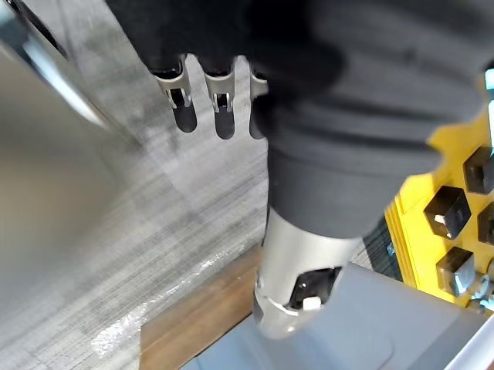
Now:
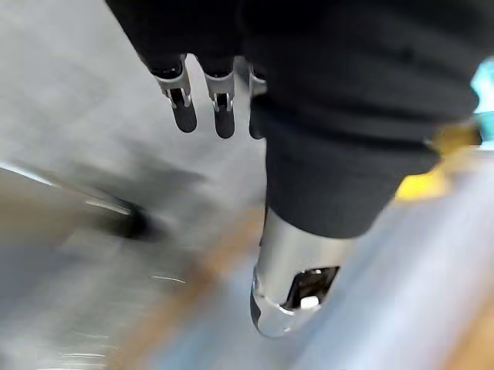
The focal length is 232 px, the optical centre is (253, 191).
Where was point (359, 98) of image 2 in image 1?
on the gripper
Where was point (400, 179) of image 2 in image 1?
on the gripper
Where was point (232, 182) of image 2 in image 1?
hidden
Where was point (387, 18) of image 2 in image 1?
on the gripper
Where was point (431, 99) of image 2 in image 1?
on the gripper
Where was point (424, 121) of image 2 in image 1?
on the gripper
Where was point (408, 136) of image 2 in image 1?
on the gripper
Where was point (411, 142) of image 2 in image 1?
on the gripper
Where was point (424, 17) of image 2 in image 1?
on the gripper
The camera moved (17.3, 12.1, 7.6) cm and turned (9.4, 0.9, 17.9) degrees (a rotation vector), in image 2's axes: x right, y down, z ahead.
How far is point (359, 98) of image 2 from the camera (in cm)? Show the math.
In image 1: it moves with the camera, so can't triangulate
Depth ≈ 5.5 cm
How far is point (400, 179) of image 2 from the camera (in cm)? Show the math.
In image 1: it moves with the camera, so can't triangulate
Depth ≈ 6.9 cm
